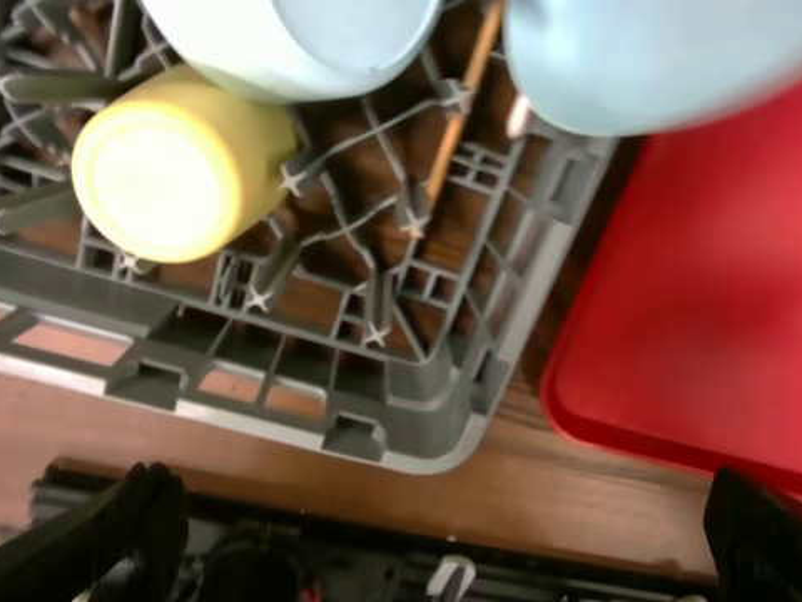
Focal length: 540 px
The lateral offset of the red tray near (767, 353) from the gripper fingertips is 0.22 metres right.
Looking through the camera, the red tray is about 0.37 metres away.
